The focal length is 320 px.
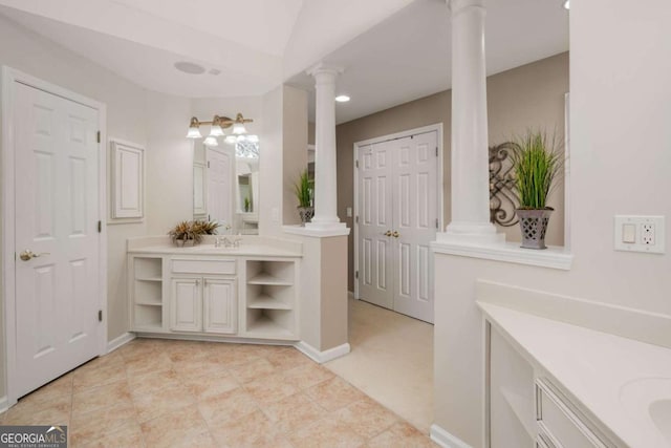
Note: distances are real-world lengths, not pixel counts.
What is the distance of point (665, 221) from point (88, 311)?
345 centimetres

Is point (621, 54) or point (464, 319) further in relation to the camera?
point (464, 319)

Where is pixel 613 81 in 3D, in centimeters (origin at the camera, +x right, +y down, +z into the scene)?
(97, -50, 112)

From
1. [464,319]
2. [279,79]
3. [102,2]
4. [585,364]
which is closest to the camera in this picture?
[585,364]

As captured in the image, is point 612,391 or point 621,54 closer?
point 612,391

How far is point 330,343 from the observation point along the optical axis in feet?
8.68

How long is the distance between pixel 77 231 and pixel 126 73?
1419mm

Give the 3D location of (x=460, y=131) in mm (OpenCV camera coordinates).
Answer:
(647, -476, 1666)

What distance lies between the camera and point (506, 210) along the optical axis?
2840 mm

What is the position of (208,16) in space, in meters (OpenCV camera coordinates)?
(-1.01, -1.65, 2.56)

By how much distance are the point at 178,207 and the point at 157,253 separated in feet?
2.03

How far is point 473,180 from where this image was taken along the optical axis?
5.39ft

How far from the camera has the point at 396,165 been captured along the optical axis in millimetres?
3791

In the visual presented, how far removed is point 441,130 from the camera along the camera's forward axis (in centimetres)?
331

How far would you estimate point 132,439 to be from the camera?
1.70 metres

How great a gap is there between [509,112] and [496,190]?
0.68 meters

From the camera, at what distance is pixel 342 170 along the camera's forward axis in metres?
4.57

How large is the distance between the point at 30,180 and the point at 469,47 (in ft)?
9.11

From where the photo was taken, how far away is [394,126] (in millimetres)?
3797

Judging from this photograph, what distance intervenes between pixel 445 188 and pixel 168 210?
2.84 meters

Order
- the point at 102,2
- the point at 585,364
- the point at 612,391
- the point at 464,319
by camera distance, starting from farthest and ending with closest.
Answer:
1. the point at 102,2
2. the point at 464,319
3. the point at 585,364
4. the point at 612,391

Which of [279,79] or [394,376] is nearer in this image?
[394,376]

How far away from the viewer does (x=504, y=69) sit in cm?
279
